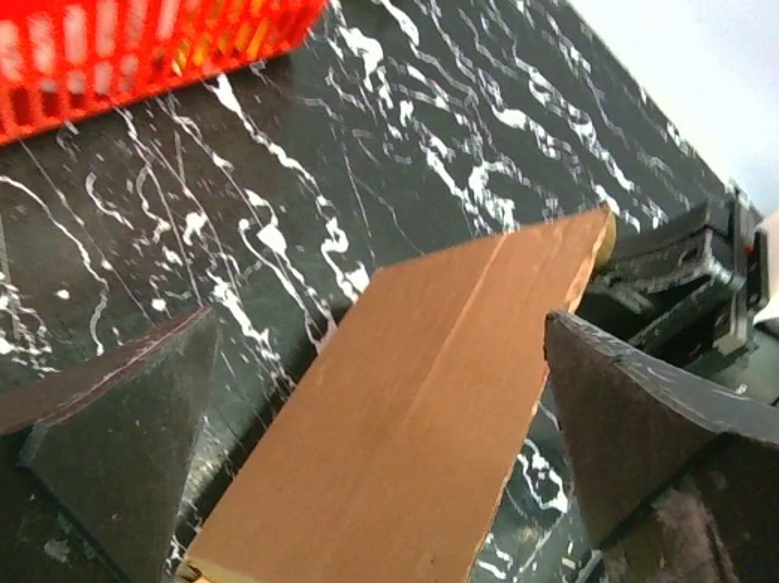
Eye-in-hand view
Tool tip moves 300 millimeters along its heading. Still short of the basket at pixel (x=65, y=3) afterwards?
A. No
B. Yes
A. No
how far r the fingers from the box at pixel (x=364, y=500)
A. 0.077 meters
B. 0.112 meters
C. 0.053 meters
A. 0.077 meters
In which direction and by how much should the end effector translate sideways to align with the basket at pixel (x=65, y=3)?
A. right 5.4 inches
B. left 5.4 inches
B. left 5.4 inches
